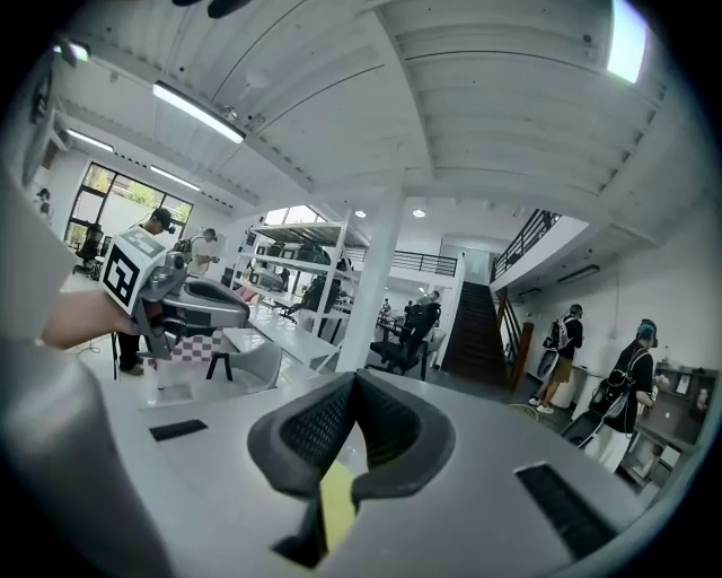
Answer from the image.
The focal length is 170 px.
How far are the surface at column 499, row 365 and the surface at column 218, row 384 from each other (m)? Roughly is fine. Number only. -> 4.4
The surface at column 357, row 185 or the surface at column 499, row 365, which one's closer? -> surface at column 357, row 185
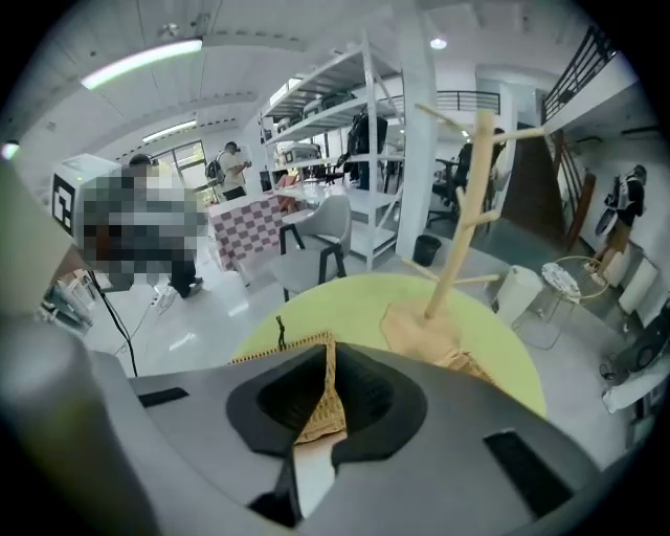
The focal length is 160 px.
How far are the surface at column 192, row 282 and the surface at column 400, row 331 from each other (m)? Roughly is fine. Number only. -> 2.2
The surface at column 371, row 321 or the surface at column 222, row 257, which one's closer? -> surface at column 371, row 321
